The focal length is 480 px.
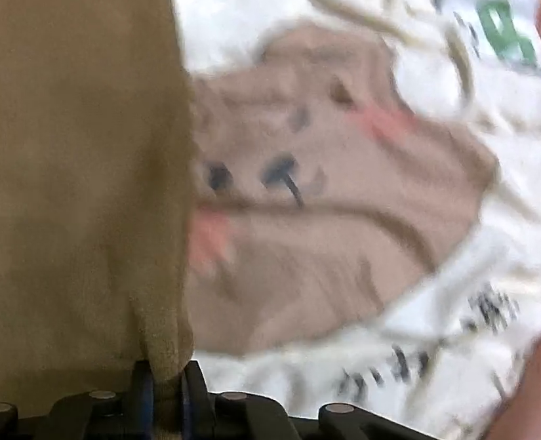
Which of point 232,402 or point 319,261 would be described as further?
point 319,261

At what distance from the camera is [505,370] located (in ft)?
0.685

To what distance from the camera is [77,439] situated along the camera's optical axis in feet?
0.229

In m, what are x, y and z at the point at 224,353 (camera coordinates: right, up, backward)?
(-0.019, -0.059, -0.210)

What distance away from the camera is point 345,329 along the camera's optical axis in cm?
21.1

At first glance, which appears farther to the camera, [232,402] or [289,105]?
[289,105]

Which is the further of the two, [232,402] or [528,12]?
[528,12]

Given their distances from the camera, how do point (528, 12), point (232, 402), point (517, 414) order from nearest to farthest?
point (232, 402) < point (517, 414) < point (528, 12)

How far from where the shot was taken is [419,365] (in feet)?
0.689

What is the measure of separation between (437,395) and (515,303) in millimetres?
56

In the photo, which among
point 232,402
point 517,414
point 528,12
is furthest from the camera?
point 528,12

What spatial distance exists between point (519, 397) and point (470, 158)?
0.113 metres

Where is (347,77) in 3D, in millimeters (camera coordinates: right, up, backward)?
(38, 66, -221)

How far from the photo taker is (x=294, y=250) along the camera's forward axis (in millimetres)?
211

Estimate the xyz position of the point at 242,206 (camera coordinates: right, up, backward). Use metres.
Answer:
(-0.012, 0.006, -0.215)

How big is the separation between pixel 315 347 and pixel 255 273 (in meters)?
0.042

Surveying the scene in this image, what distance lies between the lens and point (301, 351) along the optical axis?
0.695ft

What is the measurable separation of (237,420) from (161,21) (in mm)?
202

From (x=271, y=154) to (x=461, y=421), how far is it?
5.93 inches

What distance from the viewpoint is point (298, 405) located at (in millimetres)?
208

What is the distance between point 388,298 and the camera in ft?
0.684

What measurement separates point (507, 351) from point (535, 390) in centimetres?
2.5

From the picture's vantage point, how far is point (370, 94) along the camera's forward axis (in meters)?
0.219
